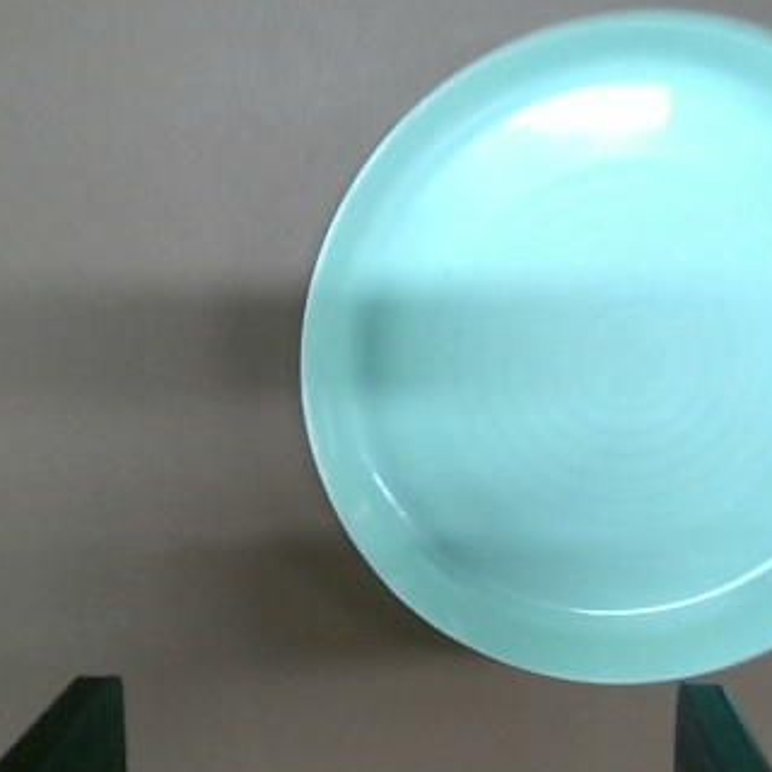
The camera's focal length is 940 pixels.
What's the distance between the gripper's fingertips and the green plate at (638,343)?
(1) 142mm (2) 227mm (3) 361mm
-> 1
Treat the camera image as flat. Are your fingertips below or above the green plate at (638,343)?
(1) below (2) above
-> 1
